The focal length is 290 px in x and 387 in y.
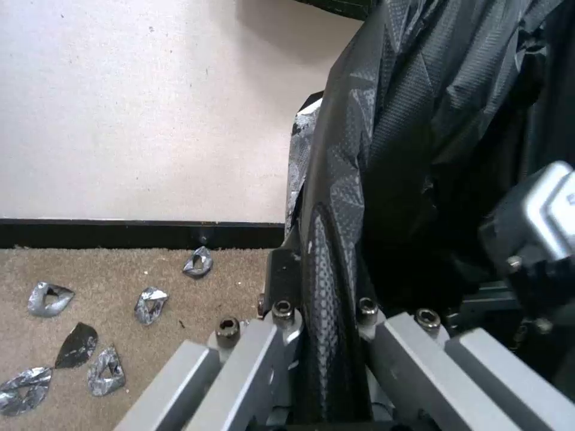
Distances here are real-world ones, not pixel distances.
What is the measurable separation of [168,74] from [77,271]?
13.29 inches

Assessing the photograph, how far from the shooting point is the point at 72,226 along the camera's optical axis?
54.9 centimetres

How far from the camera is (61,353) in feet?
1.500

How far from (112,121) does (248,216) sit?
10.92 inches

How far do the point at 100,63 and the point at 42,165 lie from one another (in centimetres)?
18.3

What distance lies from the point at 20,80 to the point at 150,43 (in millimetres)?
189

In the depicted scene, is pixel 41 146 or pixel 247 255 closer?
pixel 41 146

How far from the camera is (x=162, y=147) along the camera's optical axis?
1.672ft

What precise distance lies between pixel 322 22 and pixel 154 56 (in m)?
0.257

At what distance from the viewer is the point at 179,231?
60.0cm

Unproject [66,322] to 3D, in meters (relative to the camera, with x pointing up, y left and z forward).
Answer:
(-0.134, 0.375, 0.487)

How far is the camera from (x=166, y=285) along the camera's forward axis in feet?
1.846

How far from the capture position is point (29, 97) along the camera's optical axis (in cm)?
43.1

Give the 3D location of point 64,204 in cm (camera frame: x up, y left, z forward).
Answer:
(1.7, 40.9, 53.0)

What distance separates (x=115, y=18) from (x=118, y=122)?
0.122 m

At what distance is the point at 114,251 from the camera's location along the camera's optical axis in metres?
0.588

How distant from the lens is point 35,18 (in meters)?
0.384

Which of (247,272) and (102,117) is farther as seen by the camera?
(247,272)

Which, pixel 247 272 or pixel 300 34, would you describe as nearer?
pixel 300 34

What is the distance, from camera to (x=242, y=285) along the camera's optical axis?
59.4cm

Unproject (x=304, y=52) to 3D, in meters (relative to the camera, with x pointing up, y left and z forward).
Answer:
(0.198, -0.027, 0.468)
